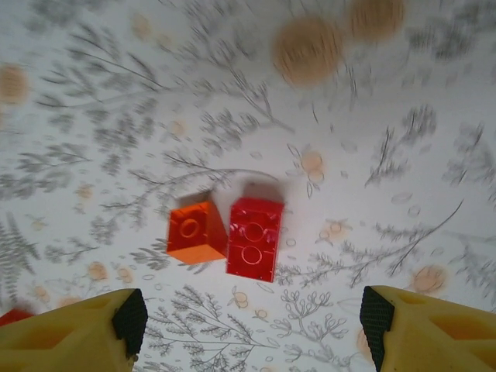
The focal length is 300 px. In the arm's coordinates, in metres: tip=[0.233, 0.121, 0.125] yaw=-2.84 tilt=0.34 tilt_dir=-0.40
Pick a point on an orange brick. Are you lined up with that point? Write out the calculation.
Orange brick: at (195, 231)
Where the gripper would land: (295, 202)
Offset right in the image ≈ -0.061 m
Offset up in the image ≈ -0.015 m
Image right, in the arm's axes = (cos(yaw), sin(yaw)) = (cos(-2.84), sin(-2.84)) = (-0.955, -0.297)
Image up, in the arm's axes = (-sin(yaw), cos(yaw)) = (0.297, -0.955)
Move = offset right × image right + offset up × image up = -0.061 × (-0.955, -0.297) + (-0.015) × (0.297, -0.955) = (0.054, 0.032) m
Goal = tip + move = (0.233, 0.121) + (0.054, 0.032) = (0.287, 0.153) m
Distance to move = √(0.054² + 0.032²) = 0.063 m
Lined up (within 0.02 m)? 0.063 ≥ 0.02, so no
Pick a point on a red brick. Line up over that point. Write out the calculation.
Red brick: at (254, 238)
Where the gripper would land: (295, 202)
Offset right in the image ≈ -0.022 m
Offset up in the image ≈ -0.017 m
Image right, in the arm's axes = (cos(yaw), sin(yaw)) = (cos(-2.84), sin(-2.84)) = (-0.955, -0.297)
Image up, in the arm's axes = (-sin(yaw), cos(yaw)) = (0.297, -0.955)
Move = offset right × image right + offset up × image up = -0.022 × (-0.955, -0.297) + (-0.017) × (0.297, -0.955) = (0.016, 0.023) m
Goal = tip + move = (0.233, 0.121) + (0.016, 0.023) = (0.249, 0.144) m
Distance to move = √(0.016² + 0.023²) = 0.028 m
Lined up before the move (within 0.02 m)? 0.028 ≥ 0.02, so no
